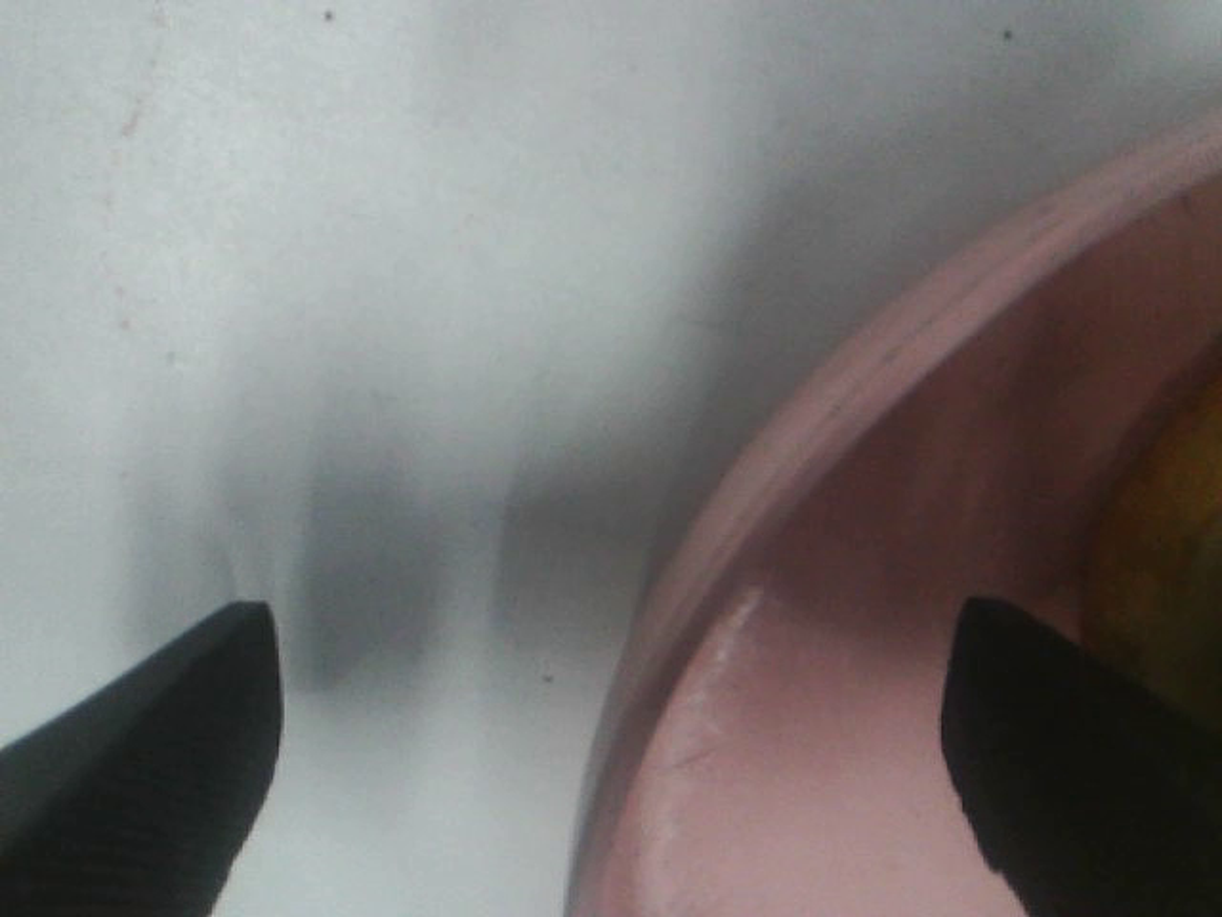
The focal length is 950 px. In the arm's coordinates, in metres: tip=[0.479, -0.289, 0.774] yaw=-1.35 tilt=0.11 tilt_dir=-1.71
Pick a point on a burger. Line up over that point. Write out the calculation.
Burger: pixel (1182, 518)
Going straight down, the gripper lands at: (604, 628)
Error right in the picture ~ 0.066 m
Error up in the picture ~ 0.022 m
Picture right, in the arm's axes = (cos(yaw), sin(yaw)) = (cos(-1.35), sin(-1.35)) = (0.219, -0.976)
Picture up, in the arm's axes = (-sin(yaw), cos(yaw)) = (0.976, 0.219)
Move = error right * picture right + error up * picture up = 0.066 * (0.219, -0.976) + 0.022 * (0.976, 0.219) = (0.036, -0.060) m
Target = tip + move = (0.479, -0.289) + (0.036, -0.060) = (0.515, -0.349) m
Length of the move = sqrt(0.036**2 + (-0.060)**2) = 0.070 m
Lined up to begin with (within 0.02 m)? 0.070 >= 0.02, so no
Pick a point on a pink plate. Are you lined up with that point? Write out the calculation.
Pink plate: pixel (841, 652)
Going straight down, the gripper lands at: (604, 628)
Error right in the picture ~ 0.031 m
Error up in the picture ~ -0.002 m
Picture right, in the arm's axes = (cos(yaw), sin(yaw)) = (cos(-1.35), sin(-1.35)) = (0.219, -0.976)
Picture up, in the arm's axes = (-sin(yaw), cos(yaw)) = (0.976, 0.219)
Move = error right * picture right + error up * picture up = 0.031 * (0.219, -0.976) + (-0.002) * (0.976, 0.219) = (0.005, -0.031) m
Target = tip + move = (0.479, -0.289) + (0.005, -0.031) = (0.484, -0.320) m
Length of the move = sqrt(0.005**2 + (-0.031)**2) = 0.031 m
Lined up (within 0.02 m)? 0.031 >= 0.02, so no
